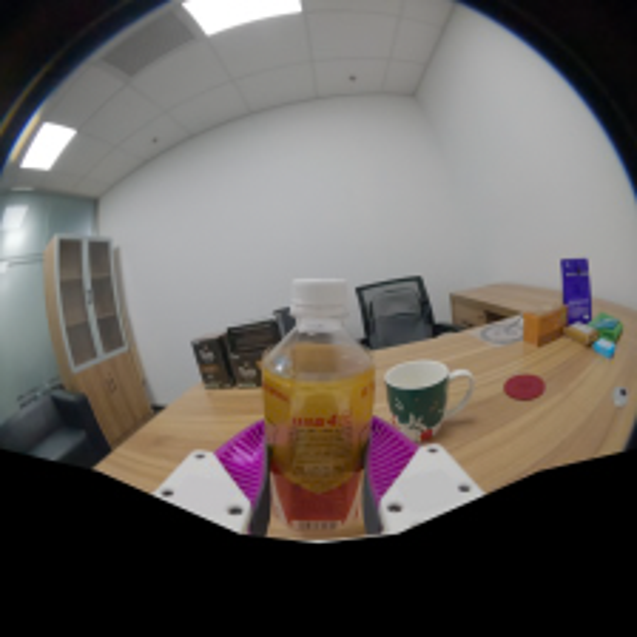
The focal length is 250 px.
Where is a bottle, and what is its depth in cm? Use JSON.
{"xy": [317, 388], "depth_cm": 9.2}
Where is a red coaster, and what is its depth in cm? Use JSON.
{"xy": [521, 388], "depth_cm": 30.1}
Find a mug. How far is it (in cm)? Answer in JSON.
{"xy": [416, 391], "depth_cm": 26.3}
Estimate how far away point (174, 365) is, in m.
1.904
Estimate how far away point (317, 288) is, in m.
0.105
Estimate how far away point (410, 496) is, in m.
0.061
